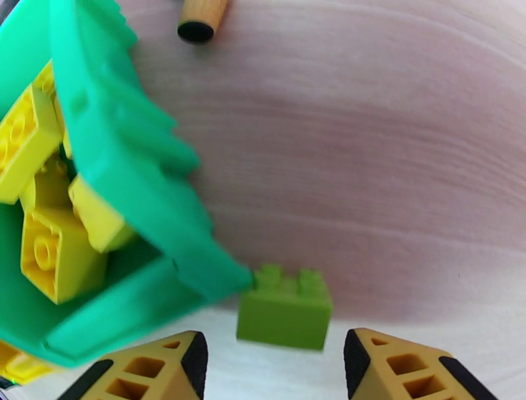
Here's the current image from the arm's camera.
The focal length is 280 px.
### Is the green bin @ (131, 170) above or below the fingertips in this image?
Above.

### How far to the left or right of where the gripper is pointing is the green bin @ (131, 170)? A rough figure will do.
Left 3 cm.

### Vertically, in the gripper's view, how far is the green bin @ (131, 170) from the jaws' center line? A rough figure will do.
Up 7 cm.

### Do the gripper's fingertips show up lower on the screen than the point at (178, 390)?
No.

